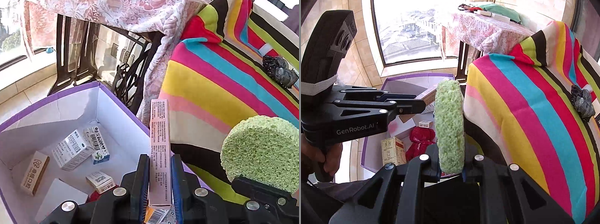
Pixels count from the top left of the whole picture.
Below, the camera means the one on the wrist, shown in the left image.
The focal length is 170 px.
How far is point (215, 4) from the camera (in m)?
0.279
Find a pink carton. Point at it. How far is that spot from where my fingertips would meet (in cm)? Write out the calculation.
Where the fingertips would meet: pixel (158, 159), depth ≈ 13.1 cm
Pink carton: pixel (161, 146), depth ≈ 12.5 cm
Ahead = object depth - fingertip depth = 12.5 - 13.1 = -0.6 cm
Right of the fingertips ≈ 0.2 cm
Down from the fingertips ≈ -1.2 cm
Total distance = √(ahead² + right² + down²) = √((-0.6)² + 0.2² + (-1.2)²) = 1.4 cm
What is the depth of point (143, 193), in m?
0.082
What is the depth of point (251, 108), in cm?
18.2
